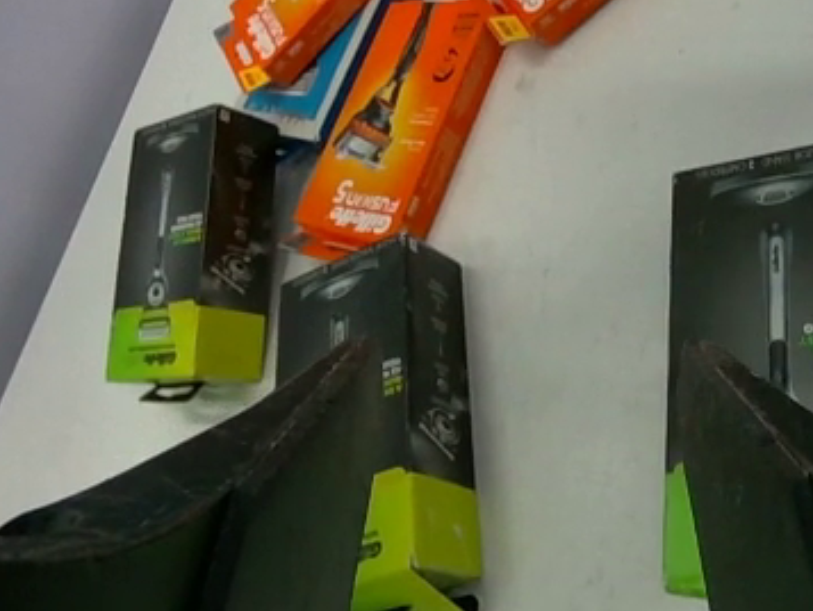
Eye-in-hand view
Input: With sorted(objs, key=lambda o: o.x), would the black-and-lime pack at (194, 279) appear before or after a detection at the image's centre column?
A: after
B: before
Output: B
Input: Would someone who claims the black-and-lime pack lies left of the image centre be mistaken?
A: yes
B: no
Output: B
